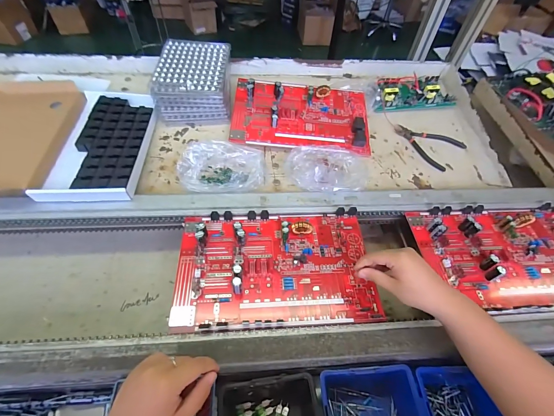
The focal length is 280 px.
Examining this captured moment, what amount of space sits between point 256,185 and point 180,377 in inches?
14.15

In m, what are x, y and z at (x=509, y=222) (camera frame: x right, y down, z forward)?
(0.435, 0.027, 0.523)

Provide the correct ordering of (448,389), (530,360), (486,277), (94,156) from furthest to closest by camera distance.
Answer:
(94,156) → (486,277) → (448,389) → (530,360)

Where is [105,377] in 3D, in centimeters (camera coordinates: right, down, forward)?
(-21.7, 21.5, 35.4)

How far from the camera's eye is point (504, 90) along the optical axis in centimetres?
82.5

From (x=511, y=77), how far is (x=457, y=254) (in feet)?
2.175

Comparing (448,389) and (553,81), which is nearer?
(448,389)

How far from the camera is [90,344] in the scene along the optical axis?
1.223ft

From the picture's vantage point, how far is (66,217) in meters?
0.514

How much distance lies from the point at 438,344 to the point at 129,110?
0.743 metres

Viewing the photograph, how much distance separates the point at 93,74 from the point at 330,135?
0.663 meters

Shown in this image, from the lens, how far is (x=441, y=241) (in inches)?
19.68

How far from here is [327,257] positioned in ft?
1.576

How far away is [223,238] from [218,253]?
3.0 centimetres

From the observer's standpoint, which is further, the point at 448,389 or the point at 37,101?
the point at 37,101

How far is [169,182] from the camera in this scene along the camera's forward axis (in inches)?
22.85

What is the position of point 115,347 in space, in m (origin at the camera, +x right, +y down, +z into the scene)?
(-0.214, 0.185, 0.371)

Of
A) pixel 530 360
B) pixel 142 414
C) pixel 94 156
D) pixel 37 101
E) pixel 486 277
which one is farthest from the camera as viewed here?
pixel 37 101

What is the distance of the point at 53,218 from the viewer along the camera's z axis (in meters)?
0.513

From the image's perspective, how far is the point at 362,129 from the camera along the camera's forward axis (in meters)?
0.647

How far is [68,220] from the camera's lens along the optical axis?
516 millimetres

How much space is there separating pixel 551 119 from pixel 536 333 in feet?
1.984

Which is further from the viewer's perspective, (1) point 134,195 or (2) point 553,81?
(2) point 553,81
